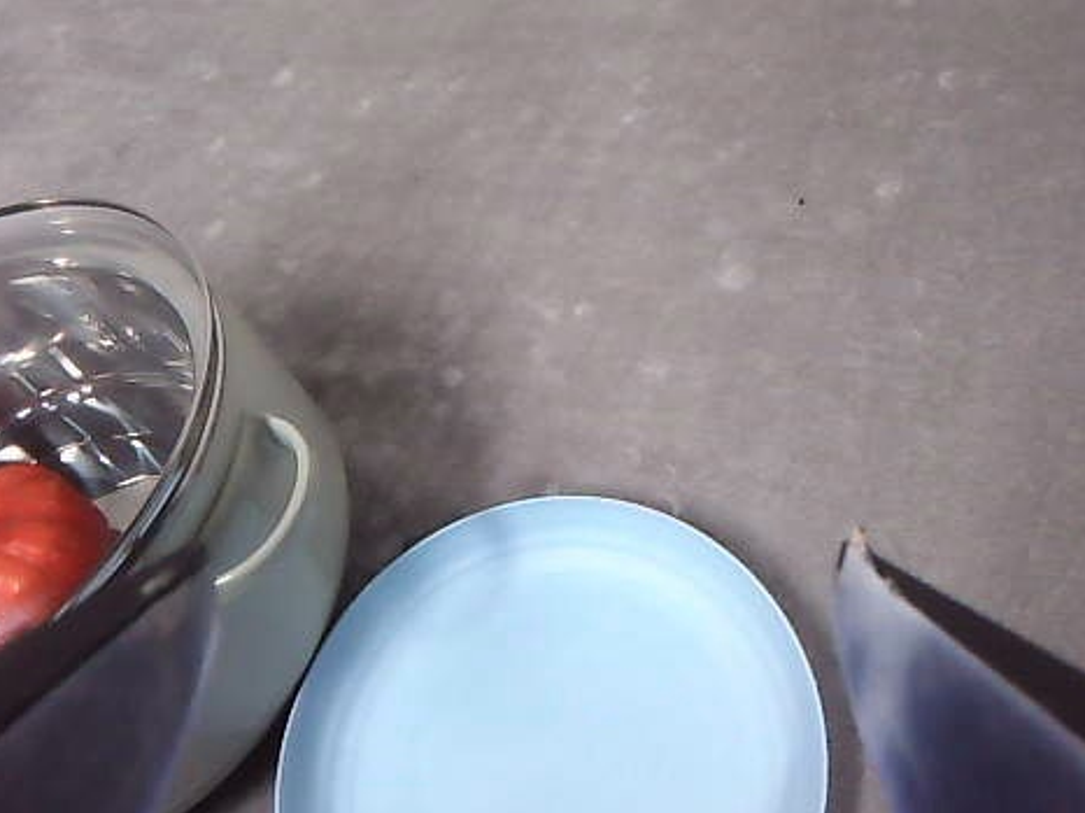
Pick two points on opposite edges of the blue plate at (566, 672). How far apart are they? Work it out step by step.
Physical span ≈ 19.6 cm
Opposite edges: (294, 712), (820, 712)
Span in the image = 820 − 294 = 526 px
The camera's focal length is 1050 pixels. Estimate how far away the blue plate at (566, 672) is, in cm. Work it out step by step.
Distance = focal length × physical span / span in the image = 1050 × 19.6 / 526 = 39.1 cm
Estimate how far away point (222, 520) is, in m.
0.355
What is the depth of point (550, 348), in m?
0.513
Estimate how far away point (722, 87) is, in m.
0.593
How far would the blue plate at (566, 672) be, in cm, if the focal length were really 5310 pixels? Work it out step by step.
Distance = focal length × physical span / span in the image = 5310 × 19.6 / 526 = 197.9 cm
